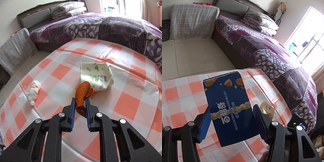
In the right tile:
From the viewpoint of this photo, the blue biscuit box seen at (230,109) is 10 centimetres away.
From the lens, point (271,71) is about 64 centimetres away.
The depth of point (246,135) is 9 centimetres.
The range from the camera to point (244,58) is 79 centimetres.
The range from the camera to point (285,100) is 58 centimetres.
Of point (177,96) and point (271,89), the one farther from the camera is point (271,89).
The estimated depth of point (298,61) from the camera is 154 centimetres.
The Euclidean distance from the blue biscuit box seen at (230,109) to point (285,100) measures 59 centimetres.
